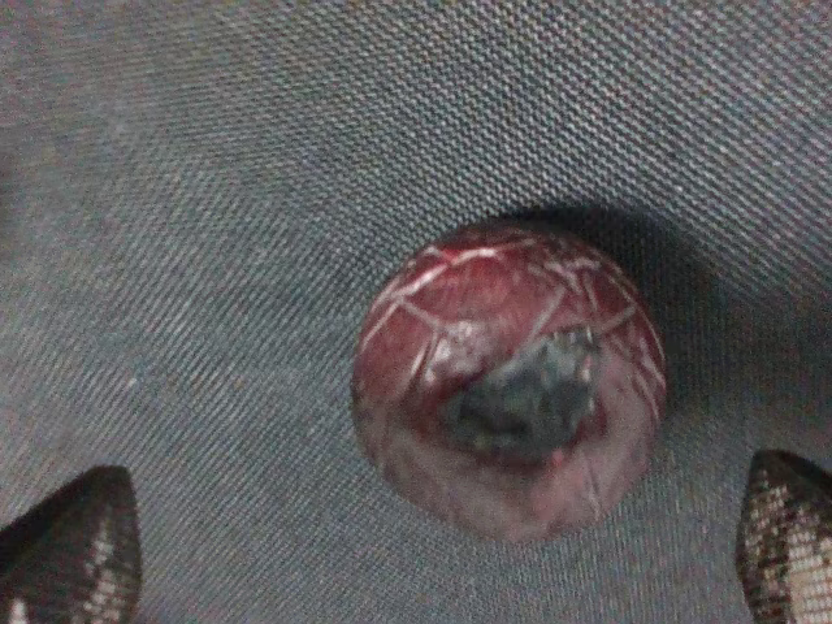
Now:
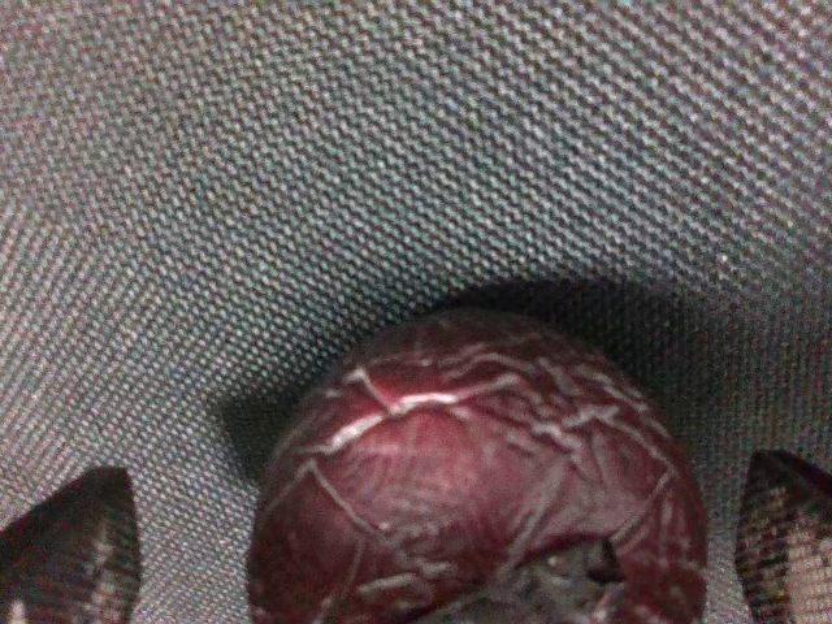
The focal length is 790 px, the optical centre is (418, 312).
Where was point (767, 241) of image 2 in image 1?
[709, 176]
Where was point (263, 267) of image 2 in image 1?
[358, 199]
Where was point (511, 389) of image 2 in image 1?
[531, 246]
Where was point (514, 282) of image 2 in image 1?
[534, 211]
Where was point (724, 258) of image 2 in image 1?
[680, 189]
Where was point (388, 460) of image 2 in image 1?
[452, 288]
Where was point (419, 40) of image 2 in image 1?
[471, 38]
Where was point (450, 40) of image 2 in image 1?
[492, 37]
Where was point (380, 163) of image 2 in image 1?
[443, 122]
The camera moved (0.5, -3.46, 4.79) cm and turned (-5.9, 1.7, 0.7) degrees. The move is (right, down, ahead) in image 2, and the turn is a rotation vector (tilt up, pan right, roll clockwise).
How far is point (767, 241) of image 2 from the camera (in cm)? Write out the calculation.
In image 1: (709, 176)
Lens distortion: small
Corrected for the turn = (709, 176) rotated by (5.9, -1.7, -0.7) degrees = (687, 89)
Parallax in y = 89 - 241 = -152 px
Pixels from centre = 89 - 312 = -223 px
Depth = (focal length * move down - pixels from centre * move ahead) / parallax = (790 * (-3.46) - (-223) * 4.79) / (-152) = (-2733.4 - (-1068.17)) / (-152) = -1665.23 / (-152) = 11.0 cm
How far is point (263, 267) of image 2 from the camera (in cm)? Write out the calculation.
In image 1: (358, 199)
Lens distortion: small
Corrected for the turn = (358, 199) rotated by (5.9, -1.7, -0.7) degrees = (331, 115)
Parallax in y = 115 - 267 = -152 px
Pixels from centre = 115 - 312 = -197 px
Depth = (focal length * move down - pixels from centre * move ahead) / parallax = (790 * (-3.46) - (-197) * 4.79) / (-152) = (-2733.4 - (-943.63)) / (-152) = -1789.77 / (-152) = 11.8 cm
